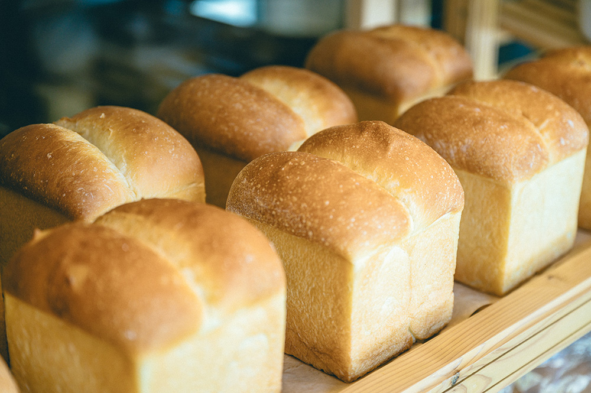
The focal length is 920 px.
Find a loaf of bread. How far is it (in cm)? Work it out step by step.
Pixel: (358, 242)
Edges: (337, 127), (377, 364)
Span in the image = sqrt((377 - 337)**2 + (364 - 127)**2) = 240 px
Real span ~ 18.0 cm
Depth = focal length * real span / span in the image = 920 * 18.0 / 240 = 69.0 cm
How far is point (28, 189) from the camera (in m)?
0.73
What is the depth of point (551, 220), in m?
0.84
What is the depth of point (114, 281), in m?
0.57
